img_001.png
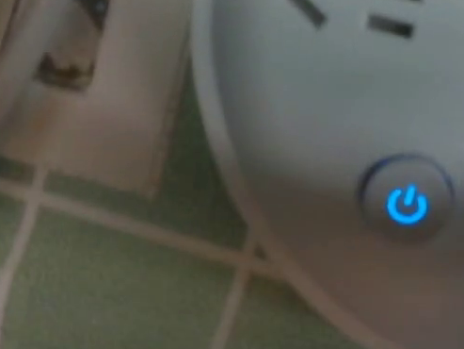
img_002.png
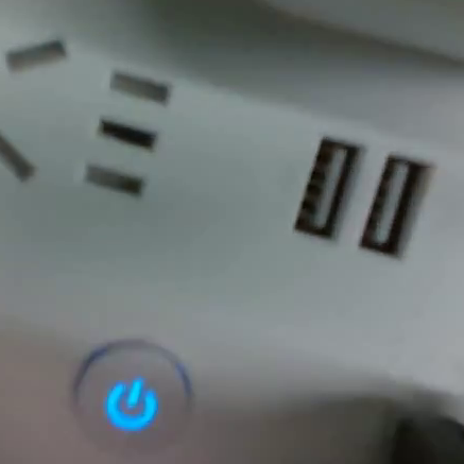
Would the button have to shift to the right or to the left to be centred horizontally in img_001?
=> left
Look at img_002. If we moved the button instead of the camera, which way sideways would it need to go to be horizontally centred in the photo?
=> right
